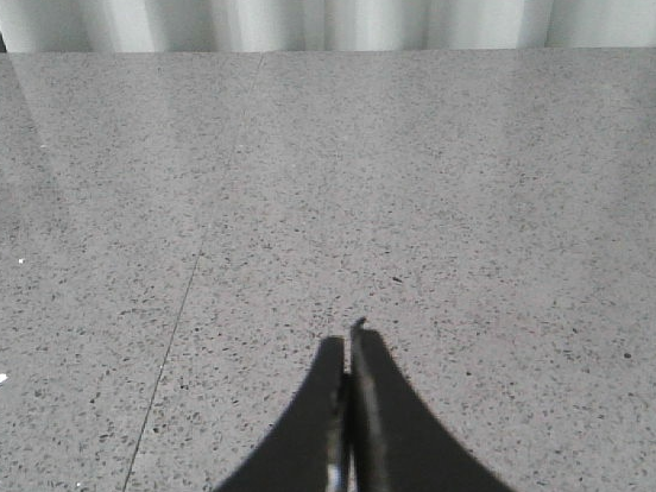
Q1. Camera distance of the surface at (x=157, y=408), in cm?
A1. The camera is 29 cm from the surface at (x=157, y=408).

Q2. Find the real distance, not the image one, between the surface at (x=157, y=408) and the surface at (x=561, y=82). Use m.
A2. Looks like 0.46 m.

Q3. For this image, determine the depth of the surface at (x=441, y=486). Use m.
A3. Close to 0.07 m.

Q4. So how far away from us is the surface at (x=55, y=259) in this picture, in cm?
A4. Maybe 37 cm.

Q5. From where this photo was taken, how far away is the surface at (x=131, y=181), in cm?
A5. Maybe 44 cm.

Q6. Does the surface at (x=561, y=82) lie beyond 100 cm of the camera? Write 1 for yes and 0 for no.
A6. 0

